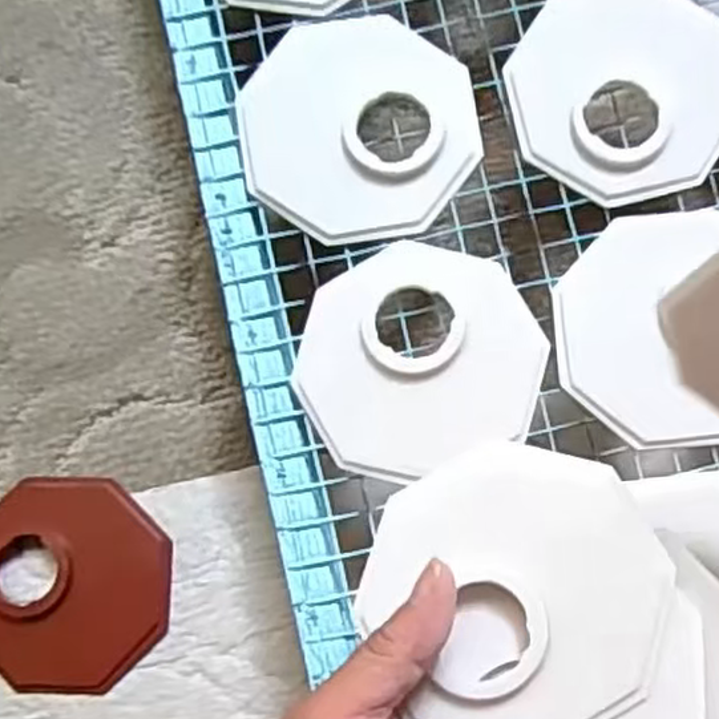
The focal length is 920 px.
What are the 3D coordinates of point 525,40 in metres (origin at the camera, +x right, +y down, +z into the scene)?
(0.077, -0.138, 0.425)

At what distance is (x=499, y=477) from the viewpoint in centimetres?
31.1

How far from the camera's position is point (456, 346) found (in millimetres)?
391

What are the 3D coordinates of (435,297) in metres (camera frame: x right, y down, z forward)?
(0.035, -0.025, 0.400)

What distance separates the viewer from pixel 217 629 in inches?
17.44

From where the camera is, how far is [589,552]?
29.3cm

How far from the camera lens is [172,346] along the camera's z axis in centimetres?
48.3

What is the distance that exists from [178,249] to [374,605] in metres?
0.252

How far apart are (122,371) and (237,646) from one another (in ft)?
0.483

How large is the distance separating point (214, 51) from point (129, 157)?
0.286ft

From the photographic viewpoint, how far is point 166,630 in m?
0.450

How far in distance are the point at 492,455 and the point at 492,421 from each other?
2.62 inches

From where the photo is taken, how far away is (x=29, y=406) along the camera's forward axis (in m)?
0.491

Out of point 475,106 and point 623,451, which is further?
point 475,106

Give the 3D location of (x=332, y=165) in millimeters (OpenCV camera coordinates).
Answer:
(-8, -80, 421)

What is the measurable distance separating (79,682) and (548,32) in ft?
1.211

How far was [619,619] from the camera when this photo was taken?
284 mm

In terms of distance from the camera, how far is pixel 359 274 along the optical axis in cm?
40.8

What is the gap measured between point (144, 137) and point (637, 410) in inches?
11.47

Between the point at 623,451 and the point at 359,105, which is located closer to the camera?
the point at 623,451
